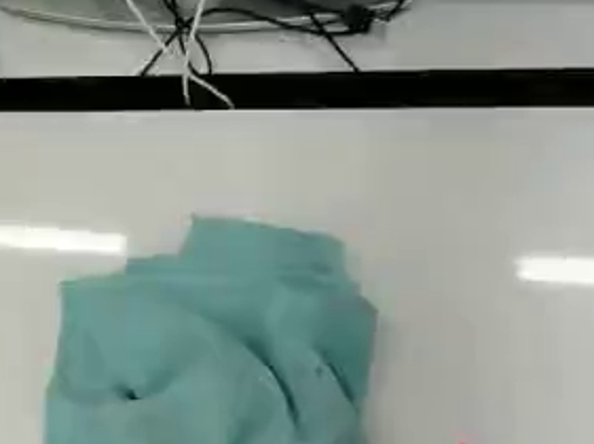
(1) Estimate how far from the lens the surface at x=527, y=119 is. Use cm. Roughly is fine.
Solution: It's 40 cm away.
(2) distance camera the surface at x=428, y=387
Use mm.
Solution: 328 mm, roughly.
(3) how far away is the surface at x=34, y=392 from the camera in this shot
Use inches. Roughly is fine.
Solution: I'd say 13 in.
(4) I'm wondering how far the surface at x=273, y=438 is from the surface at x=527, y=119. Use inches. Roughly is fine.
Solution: Just about 11 in.
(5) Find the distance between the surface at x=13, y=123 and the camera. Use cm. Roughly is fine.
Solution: It's roughly 42 cm from the lens.
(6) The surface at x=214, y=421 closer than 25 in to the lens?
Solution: Yes.
